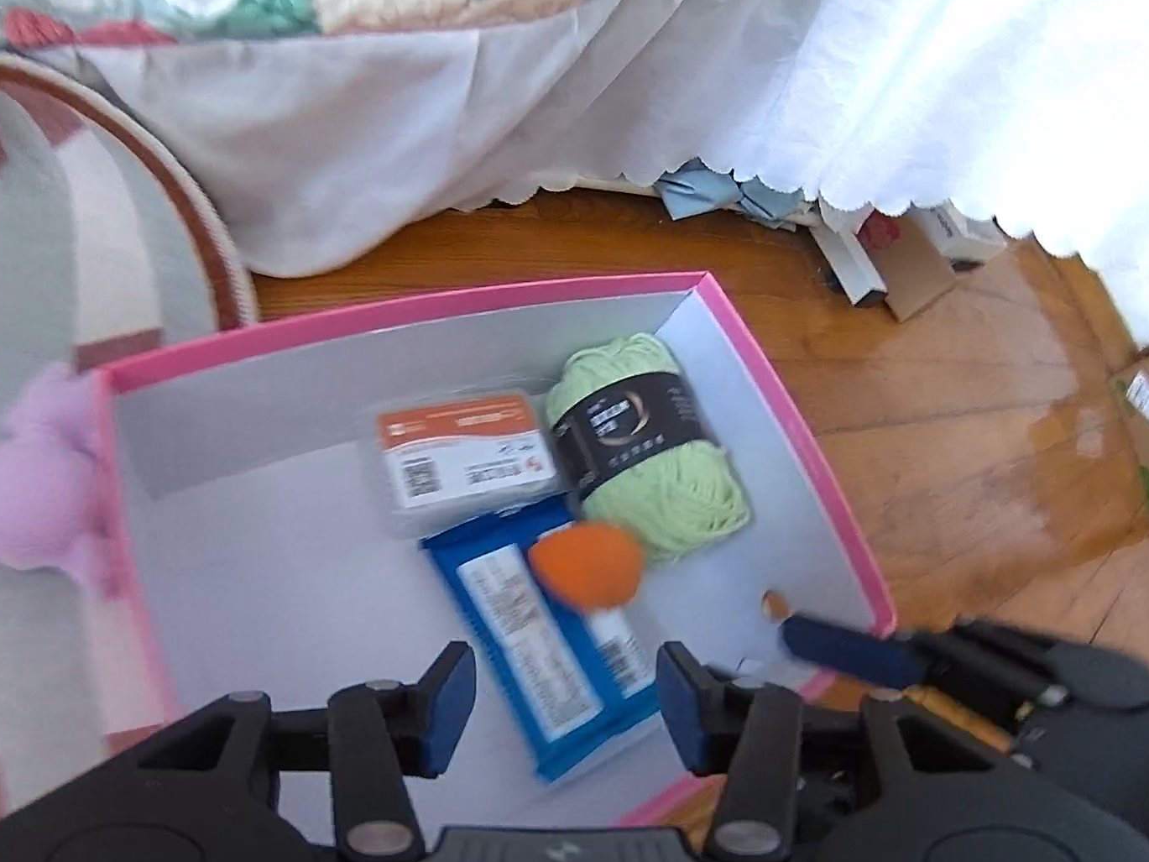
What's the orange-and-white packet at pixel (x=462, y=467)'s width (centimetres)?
5.7 cm
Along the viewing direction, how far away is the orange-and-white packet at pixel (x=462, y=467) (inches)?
11.3 in
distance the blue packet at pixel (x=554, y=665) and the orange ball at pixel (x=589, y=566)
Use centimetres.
4.8 cm
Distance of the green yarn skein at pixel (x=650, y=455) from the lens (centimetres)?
29.2 cm
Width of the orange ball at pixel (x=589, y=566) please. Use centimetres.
4.6 cm
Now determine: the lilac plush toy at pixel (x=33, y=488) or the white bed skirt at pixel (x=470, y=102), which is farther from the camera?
the white bed skirt
